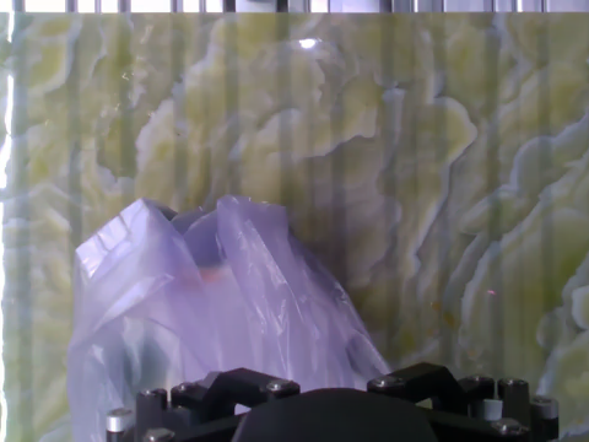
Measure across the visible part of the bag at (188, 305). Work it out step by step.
True size ≈ 16.5 cm
Opposite edges: (73, 329), (333, 277)
Size in the image = √((333 - 73)² + (329 - 277)²) = 265 px
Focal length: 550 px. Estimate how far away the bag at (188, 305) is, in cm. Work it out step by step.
Distance = focal length · true size / size in the image = 550 · 16.5 / 265 = 34.2 cm
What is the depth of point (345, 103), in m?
0.428
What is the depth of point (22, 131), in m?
0.423
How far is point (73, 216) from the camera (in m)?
0.423
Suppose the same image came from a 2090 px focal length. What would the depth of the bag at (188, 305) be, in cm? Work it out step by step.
Distance = focal length · true size / size in the image = 2090 · 16.5 / 265 = 130.1 cm
